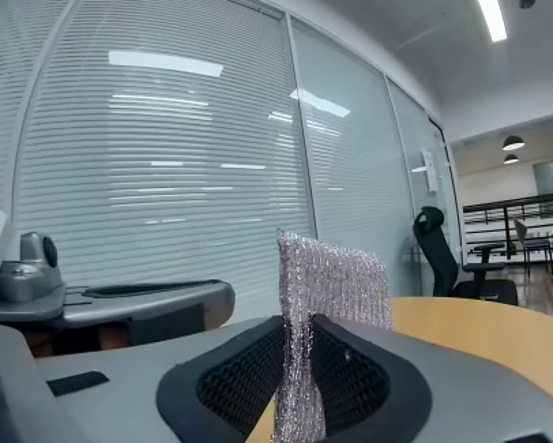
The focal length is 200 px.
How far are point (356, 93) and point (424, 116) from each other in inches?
56.46

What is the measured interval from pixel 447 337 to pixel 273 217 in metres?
0.66

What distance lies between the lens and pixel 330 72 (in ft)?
3.38

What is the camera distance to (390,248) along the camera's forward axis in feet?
3.88

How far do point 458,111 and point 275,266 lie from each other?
133.19 inches

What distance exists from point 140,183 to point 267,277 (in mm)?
518

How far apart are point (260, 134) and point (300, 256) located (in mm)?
745

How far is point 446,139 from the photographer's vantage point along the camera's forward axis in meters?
2.31

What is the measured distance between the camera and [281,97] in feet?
2.72

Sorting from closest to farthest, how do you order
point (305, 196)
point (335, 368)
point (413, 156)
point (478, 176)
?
point (335, 368) → point (305, 196) → point (413, 156) → point (478, 176)

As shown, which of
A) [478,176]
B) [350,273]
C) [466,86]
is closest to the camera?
[350,273]

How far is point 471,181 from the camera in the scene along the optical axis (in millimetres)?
2710

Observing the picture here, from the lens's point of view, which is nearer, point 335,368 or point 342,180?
point 335,368

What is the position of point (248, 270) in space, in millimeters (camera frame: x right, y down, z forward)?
(-98, 170, 702)

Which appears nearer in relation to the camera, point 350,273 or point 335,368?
point 335,368

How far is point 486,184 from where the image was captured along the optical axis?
98.79 inches

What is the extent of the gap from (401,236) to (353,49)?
4.630 feet

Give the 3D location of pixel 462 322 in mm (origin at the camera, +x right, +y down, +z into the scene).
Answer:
(505, 285, 403)

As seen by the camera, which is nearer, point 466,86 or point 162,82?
point 162,82

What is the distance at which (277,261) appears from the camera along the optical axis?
0.76 meters

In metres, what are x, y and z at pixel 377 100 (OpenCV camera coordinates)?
(0.749, -0.918, 1.295)

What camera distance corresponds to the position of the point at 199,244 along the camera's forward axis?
0.62 metres

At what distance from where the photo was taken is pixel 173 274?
0.58 m
